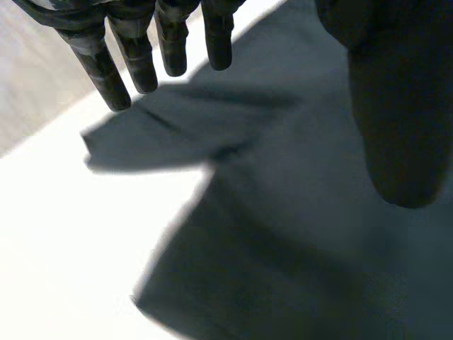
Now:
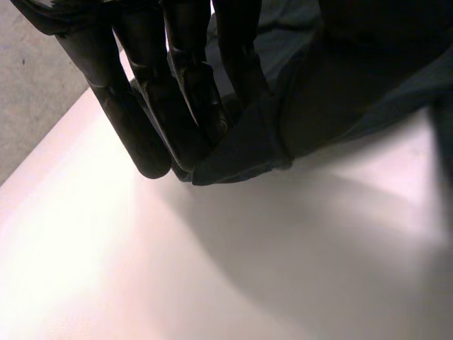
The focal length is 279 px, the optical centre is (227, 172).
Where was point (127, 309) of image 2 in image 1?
[38, 276]
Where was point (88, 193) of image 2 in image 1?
[35, 199]
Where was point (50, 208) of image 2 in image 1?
[2, 207]
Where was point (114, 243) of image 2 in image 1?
[43, 235]
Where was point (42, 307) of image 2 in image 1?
out of view
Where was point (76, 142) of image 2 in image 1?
[37, 159]
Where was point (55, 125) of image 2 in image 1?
[24, 142]
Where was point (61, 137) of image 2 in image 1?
[26, 154]
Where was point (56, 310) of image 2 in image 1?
out of view
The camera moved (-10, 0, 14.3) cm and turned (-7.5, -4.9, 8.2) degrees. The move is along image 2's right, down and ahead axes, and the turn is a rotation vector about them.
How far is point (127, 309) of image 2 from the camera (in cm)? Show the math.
Same point in image 1: (38, 276)
Lens distortion: small
With the camera's turn undone = (38, 276) rotated by (7.5, 4.9, -8.2) degrees = (90, 254)
Shift in y = 254 - 309 = -55 px
Pixels from centre = 254 - 172 = 82 px
Depth = (focal length * move down - pixels from centre * move ahead) / shift = (279 * 0 - 82 * 14.3) / (-55) = (0 - 1172.6) / (-55) = -1172.6 / (-55) = 21.3 cm
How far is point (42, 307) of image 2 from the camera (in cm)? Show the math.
Same point in image 1: out of view, so can't triangulate
Depth by eye ≈ 27.0 cm
